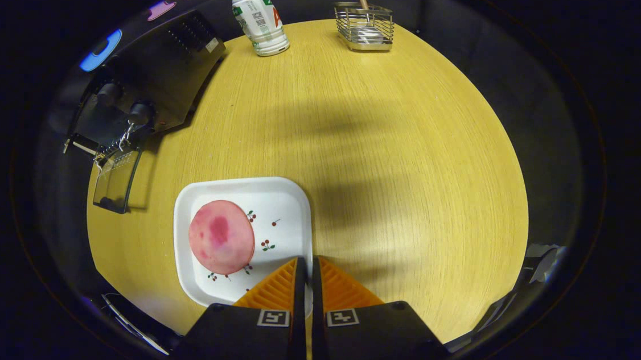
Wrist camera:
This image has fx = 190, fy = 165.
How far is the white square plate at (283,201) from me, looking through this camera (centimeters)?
17.1 centimeters

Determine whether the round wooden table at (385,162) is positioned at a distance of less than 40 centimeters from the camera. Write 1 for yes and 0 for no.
1

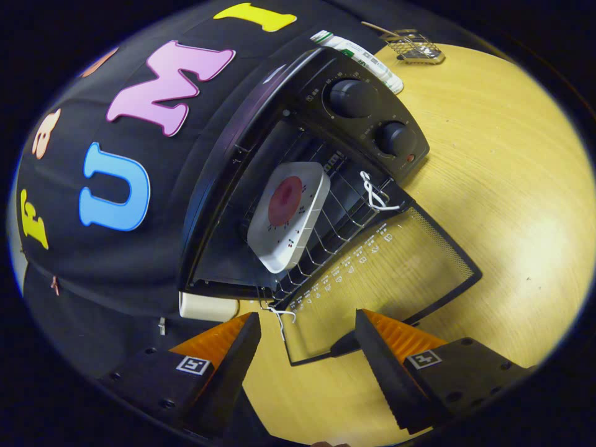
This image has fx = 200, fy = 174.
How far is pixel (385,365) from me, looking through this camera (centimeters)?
6.9 centimeters

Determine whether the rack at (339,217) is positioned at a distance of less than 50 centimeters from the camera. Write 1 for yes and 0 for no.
1

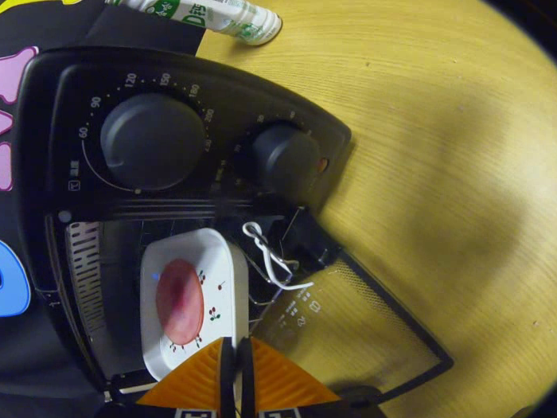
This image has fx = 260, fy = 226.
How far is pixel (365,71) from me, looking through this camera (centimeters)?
17.8 centimeters

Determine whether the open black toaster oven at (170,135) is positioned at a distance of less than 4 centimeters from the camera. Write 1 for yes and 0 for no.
0

